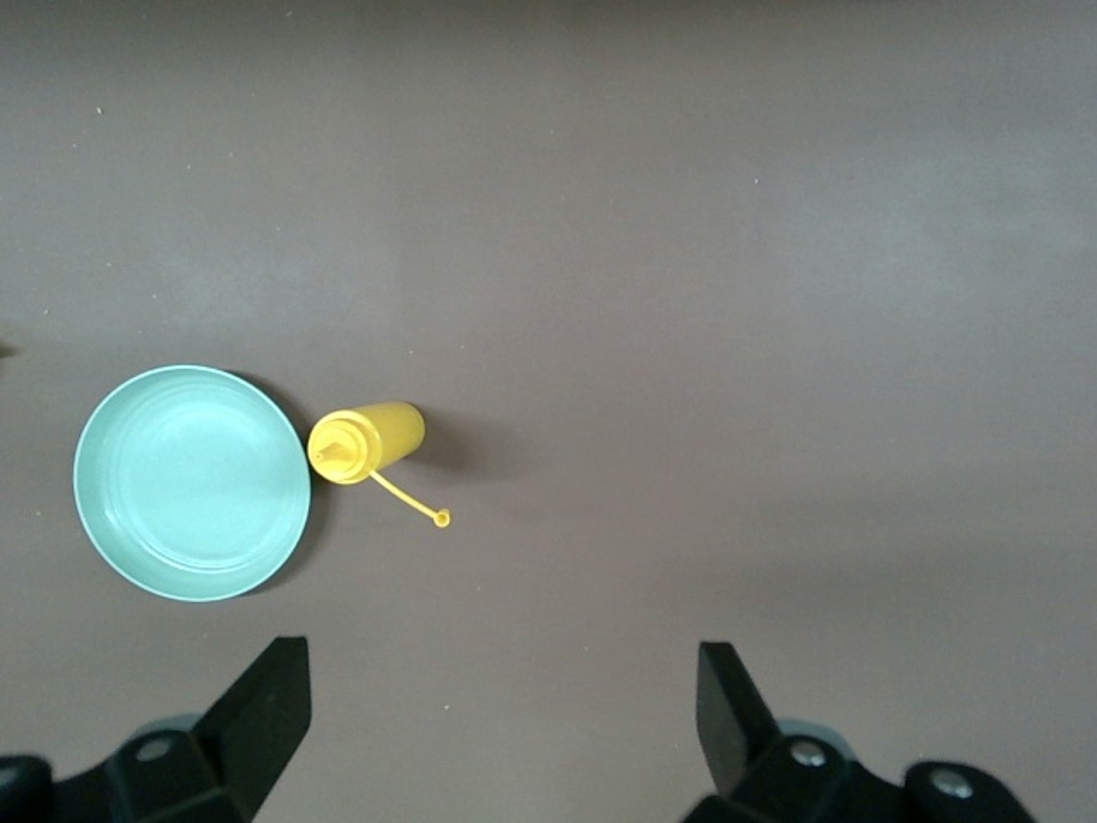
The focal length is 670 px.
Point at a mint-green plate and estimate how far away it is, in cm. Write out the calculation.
Pixel: (192, 470)
Opposite edges: (74, 483), (309, 483)
Size in pixels = 309 - 74 = 235 px
Actual size ~ 19.7 cm
Depth = focal length * actual size / size in pixels = 670 * 19.7 / 235 = 56.2 cm
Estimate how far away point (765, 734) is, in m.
0.113
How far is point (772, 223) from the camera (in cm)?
54.2
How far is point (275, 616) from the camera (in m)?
0.580
